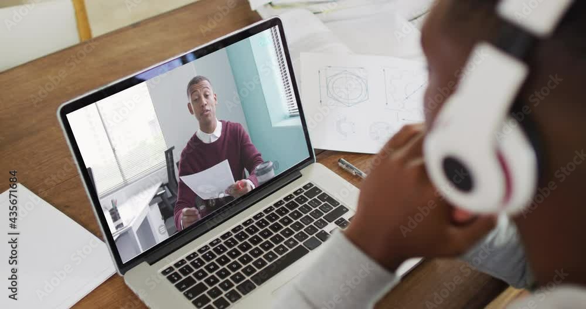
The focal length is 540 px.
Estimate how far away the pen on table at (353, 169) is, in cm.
81.6
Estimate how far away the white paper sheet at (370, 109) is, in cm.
90.4
